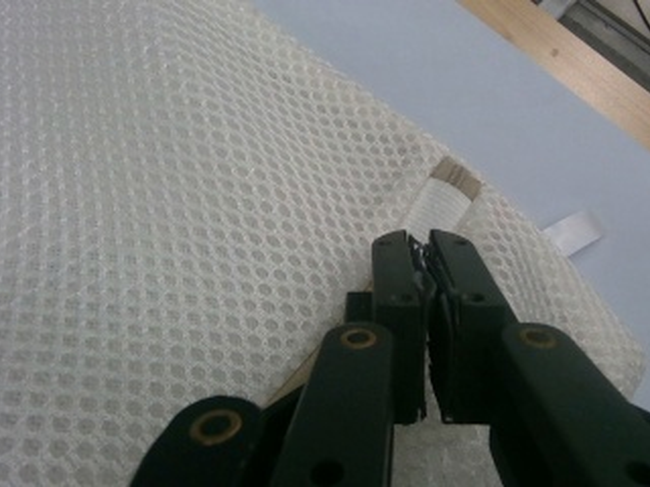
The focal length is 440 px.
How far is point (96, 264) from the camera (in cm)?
8.0
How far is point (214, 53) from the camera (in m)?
0.100
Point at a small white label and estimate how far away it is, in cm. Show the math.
Location: (573, 232)
Opposite edges: (565, 217), (584, 248)
Size in the image = sqrt((584 - 565)**2 + (248 - 217)**2) = 36 px
Physical size ~ 1.1 cm
Distance = focal length * physical size / size in the image = 440 * 1.1 / 36 = 13.4 cm
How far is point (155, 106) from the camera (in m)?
0.093
